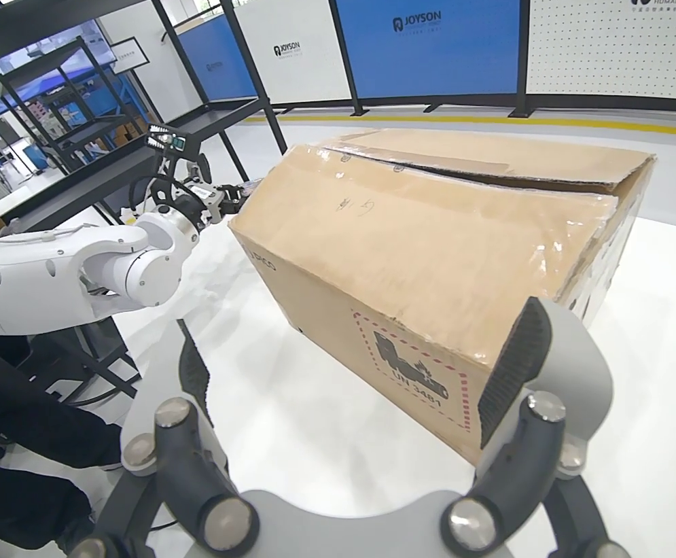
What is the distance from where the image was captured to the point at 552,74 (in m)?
1.92

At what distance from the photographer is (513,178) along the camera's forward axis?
21.1 centimetres

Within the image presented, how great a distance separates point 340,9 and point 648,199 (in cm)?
260.6

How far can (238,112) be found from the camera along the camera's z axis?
0.90 meters

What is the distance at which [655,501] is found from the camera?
20.9 centimetres

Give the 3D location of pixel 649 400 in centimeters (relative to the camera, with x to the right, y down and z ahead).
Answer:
(26.9, 10.7, 25.6)

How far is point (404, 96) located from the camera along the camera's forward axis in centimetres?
275.6

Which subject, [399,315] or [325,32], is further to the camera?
[325,32]

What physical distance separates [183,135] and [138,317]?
1.023 feet

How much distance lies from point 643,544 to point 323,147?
42.1cm

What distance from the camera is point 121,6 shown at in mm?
897

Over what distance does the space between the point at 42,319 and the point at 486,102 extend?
2.73 m

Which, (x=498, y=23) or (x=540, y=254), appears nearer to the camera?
(x=540, y=254)

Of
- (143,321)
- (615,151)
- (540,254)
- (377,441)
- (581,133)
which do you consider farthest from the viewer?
(581,133)

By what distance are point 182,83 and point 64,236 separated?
424.3cm

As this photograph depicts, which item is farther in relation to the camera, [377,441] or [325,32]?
[325,32]

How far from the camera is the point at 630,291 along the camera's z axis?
1.090ft

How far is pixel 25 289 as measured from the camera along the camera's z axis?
1.233ft

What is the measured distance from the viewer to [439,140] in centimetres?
33.3

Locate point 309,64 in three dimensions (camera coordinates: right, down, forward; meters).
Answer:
(-0.299, -2.036, 3.181)

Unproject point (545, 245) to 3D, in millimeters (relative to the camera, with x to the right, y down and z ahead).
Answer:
(111, -16, 170)

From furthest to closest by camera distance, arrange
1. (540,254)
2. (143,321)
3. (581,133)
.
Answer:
(581,133), (143,321), (540,254)

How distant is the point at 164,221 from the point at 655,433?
22.69 inches
